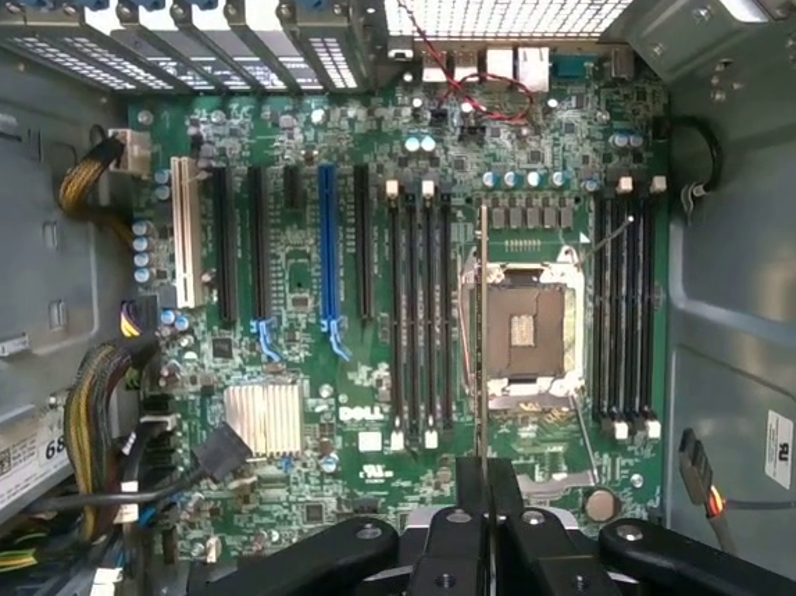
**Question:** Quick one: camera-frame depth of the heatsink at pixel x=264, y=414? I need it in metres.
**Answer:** 0.331 metres

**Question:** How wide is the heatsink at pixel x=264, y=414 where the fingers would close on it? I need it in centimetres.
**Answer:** 4.4 centimetres

